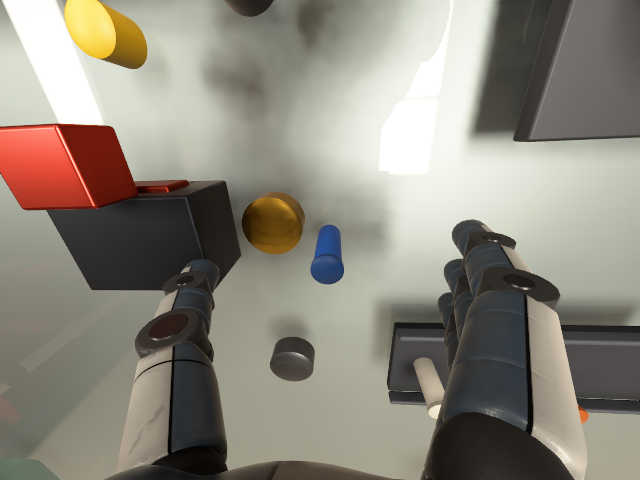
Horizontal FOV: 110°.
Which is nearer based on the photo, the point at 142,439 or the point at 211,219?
the point at 142,439

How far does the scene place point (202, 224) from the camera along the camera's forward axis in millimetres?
138

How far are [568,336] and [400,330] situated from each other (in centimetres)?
13.6

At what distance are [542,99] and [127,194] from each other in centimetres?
22.9

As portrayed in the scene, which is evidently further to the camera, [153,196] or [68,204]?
[153,196]

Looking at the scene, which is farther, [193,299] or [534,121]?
[534,121]

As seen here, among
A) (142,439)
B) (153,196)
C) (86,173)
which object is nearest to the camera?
(142,439)

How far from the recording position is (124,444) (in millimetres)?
54

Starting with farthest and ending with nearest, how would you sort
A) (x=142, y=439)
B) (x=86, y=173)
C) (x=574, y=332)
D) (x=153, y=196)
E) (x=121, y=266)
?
(x=574, y=332) → (x=121, y=266) → (x=153, y=196) → (x=86, y=173) → (x=142, y=439)

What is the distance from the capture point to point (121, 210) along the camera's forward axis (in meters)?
0.130

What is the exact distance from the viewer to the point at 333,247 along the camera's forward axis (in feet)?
0.472

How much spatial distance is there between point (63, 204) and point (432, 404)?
268 mm

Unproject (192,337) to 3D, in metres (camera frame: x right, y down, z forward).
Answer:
(-0.046, 0.035, 0.081)

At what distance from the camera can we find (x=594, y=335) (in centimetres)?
18.9

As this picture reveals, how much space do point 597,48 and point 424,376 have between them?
0.796ft

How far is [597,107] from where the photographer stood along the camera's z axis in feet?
0.410

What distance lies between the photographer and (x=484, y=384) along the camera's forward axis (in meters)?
0.040

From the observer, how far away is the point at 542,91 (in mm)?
124

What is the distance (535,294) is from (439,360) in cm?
19.8

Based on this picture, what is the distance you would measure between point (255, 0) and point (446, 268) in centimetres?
17.4

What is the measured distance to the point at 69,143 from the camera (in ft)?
0.302

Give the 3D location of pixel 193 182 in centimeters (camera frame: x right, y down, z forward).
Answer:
(-9.1, -4.1, 16.3)

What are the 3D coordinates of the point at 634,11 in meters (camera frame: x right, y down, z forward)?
(0.151, -0.109, 0.108)
